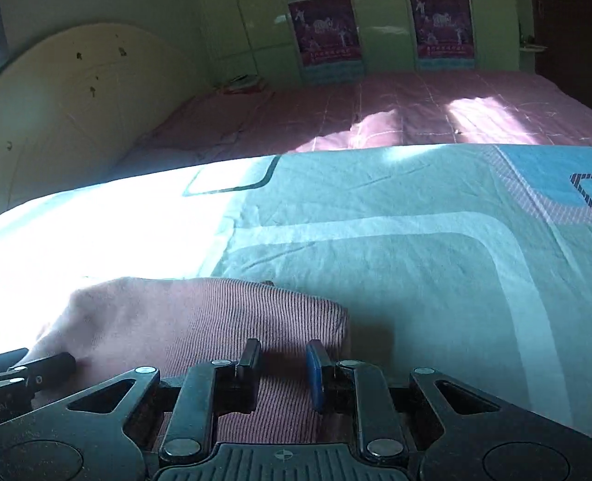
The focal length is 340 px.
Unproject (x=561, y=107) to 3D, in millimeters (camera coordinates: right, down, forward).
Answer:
(984, -515, 930)

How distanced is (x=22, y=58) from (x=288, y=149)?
99.1 centimetres

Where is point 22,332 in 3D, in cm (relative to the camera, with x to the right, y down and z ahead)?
(-27.0, 8.6, 25.3)

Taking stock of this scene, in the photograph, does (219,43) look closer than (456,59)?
No

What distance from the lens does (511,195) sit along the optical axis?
26.0cm

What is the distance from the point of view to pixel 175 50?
1.676 metres

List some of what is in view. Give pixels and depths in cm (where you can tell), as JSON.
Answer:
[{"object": "pink cover", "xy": [377, 112]}, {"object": "bedspread", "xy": [446, 269], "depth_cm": 21.8}, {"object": "cream headboard", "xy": [67, 102], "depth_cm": 97.5}]

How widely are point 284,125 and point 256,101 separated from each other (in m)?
0.452

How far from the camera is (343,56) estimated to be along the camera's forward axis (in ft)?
6.626

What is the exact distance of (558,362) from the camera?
142mm

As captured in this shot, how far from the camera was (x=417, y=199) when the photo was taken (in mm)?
282

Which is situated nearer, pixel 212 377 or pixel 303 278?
pixel 212 377

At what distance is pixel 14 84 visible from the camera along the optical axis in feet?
2.401

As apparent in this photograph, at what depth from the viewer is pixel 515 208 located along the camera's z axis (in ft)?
0.812

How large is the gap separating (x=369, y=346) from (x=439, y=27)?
231.3 cm

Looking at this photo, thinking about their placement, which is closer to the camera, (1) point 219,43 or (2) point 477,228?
(2) point 477,228

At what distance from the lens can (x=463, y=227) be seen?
0.244m

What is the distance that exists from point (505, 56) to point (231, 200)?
2404mm
